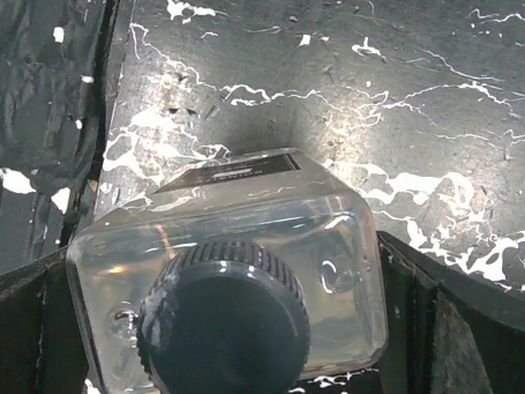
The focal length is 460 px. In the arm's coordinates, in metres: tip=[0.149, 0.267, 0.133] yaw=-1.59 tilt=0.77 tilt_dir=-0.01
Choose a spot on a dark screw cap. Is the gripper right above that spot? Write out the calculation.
Dark screw cap: at (225, 335)
Where the gripper would land: (238, 238)
Offset right in the picture ≈ 0.000 m
Offset up in the picture ≈ -0.005 m
Picture right, in the arm's axes = (cos(yaw), sin(yaw)) = (cos(-1.59), sin(-1.59)) = (-0.019, -1.000)
Picture up, in the arm's axes = (-sin(yaw), cos(yaw)) = (1.000, -0.019)
Move = offset right · picture right + offset up · picture up = 0.000 · (-0.019, -1.000) + (-0.005) · (1.000, -0.019) = (-0.005, 0.000) m
Target = tip + move = (0.149, 0.267) + (-0.005, 0.000) = (0.144, 0.267) m
Distance to move = √((-0.005)² + 0.000²) = 0.005 m
Lined up (within 0.02 m)? 0.005 < 0.02, so yes
